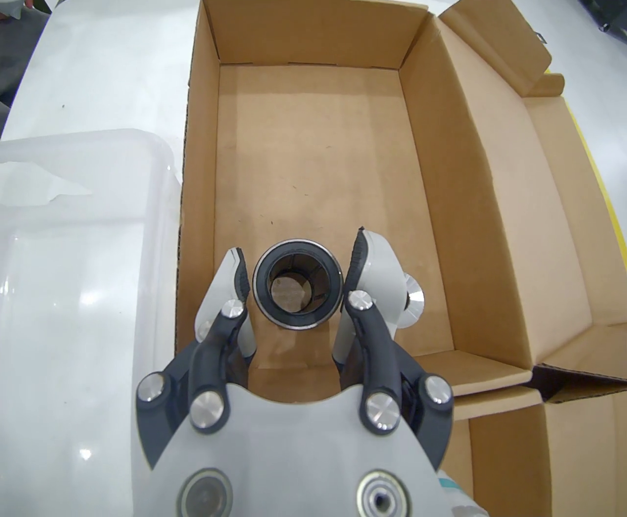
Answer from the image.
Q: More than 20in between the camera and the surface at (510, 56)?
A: Nope.
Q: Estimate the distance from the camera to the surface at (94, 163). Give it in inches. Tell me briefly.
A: 5.1in from the camera.
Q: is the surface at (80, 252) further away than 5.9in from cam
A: Yep.
